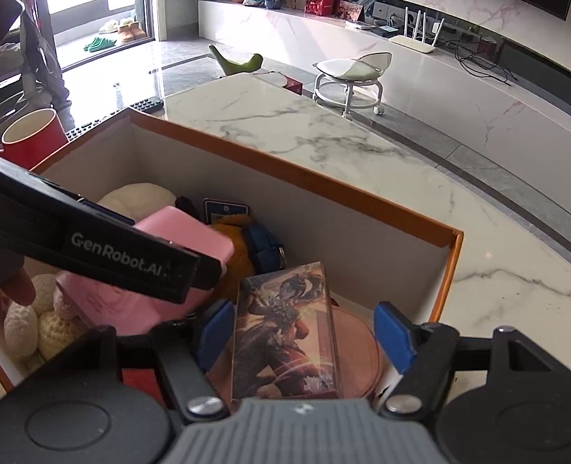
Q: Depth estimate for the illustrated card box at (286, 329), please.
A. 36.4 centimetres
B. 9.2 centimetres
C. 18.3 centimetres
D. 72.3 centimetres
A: C.
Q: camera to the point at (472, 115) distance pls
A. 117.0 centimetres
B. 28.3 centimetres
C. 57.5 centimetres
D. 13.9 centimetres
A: A.
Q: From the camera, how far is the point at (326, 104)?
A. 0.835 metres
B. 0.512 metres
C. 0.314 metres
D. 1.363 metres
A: D.
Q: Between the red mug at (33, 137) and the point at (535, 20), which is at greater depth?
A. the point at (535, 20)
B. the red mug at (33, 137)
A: A.
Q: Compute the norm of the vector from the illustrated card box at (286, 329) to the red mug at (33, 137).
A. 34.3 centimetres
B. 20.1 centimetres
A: A.
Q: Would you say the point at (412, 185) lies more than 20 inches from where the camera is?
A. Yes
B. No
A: B.
